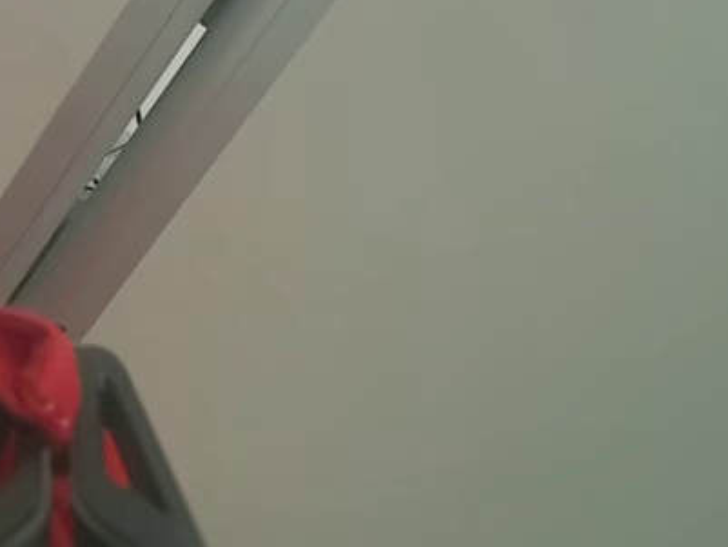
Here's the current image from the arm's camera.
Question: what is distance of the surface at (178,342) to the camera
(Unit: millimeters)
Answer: 432mm.

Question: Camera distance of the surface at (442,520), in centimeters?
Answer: 55.0cm.

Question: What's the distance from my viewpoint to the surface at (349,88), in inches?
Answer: 16.5in.

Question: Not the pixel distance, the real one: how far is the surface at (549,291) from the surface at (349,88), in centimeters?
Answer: 16.3cm.

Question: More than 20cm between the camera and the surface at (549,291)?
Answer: Yes.

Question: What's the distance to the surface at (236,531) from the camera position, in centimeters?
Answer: 49.2cm.

